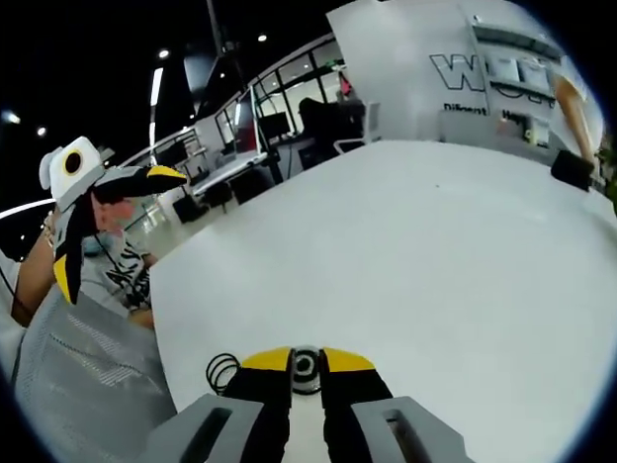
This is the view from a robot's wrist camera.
<question>Which would the camera see as farther away: the surface at 263,303 or the surface at 252,415?</question>
<answer>The surface at 263,303</answer>
<question>Looking at this photo, would you say the surface at 470,283 is nearer to the camera than the surface at 161,335? Reply YES or NO.</question>
<answer>YES</answer>
<question>How far from the camera would you say the surface at 251,246 is? No need to be exact.</question>
<answer>382mm</answer>
